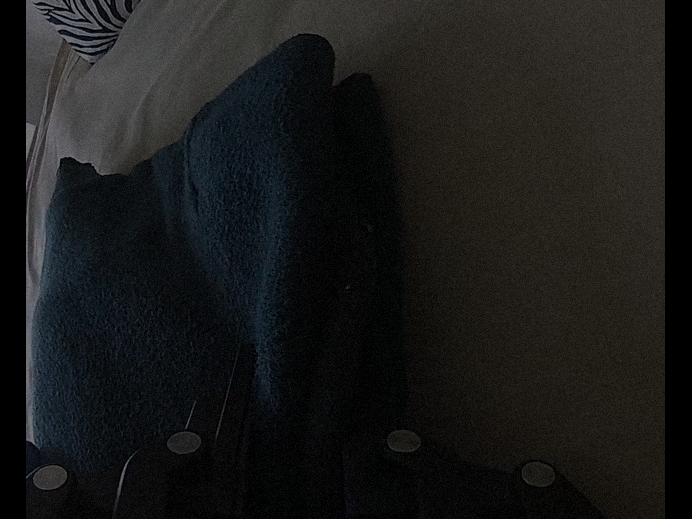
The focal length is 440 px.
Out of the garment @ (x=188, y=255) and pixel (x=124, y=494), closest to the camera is pixel (x=124, y=494).
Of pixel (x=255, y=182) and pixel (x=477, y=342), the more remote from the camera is pixel (x=255, y=182).
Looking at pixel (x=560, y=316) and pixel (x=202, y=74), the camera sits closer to pixel (x=560, y=316).
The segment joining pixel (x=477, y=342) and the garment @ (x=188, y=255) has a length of 10.8 cm.
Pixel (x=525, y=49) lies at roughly 10.8 cm from the camera.
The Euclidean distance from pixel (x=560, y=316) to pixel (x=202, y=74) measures 24.3 cm.
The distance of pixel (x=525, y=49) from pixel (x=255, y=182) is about 8.9 cm.
